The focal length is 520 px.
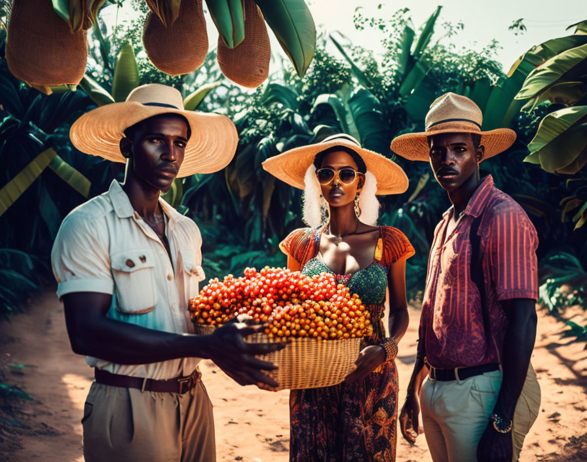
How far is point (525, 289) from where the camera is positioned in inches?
94.0

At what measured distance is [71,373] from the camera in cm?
903

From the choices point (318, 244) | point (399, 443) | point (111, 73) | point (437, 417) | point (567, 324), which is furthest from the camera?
point (111, 73)

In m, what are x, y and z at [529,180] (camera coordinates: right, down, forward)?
(5.30, -1.14, 11.59)

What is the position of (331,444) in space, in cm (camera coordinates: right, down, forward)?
(21, 119, 289)

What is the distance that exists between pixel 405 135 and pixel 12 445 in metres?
5.85

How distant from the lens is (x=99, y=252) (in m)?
2.13

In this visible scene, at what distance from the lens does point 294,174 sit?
12.6 ft

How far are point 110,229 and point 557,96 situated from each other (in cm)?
696

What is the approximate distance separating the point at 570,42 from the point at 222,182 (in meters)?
8.29

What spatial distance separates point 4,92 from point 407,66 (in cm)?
842

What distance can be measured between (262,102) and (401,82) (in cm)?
360

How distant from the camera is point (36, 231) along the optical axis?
11898mm

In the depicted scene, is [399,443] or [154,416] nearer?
[154,416]

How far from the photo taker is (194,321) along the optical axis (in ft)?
7.47

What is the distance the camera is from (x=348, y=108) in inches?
426

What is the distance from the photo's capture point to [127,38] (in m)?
14.2

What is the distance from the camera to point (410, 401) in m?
3.16

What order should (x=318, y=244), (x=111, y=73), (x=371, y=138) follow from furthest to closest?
1. (x=111, y=73)
2. (x=371, y=138)
3. (x=318, y=244)

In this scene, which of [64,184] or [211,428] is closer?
[211,428]

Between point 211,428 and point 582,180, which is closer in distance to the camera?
point 211,428

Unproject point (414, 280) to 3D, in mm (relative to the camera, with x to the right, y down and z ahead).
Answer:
(2696, 1103, 11516)

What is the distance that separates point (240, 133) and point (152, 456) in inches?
437
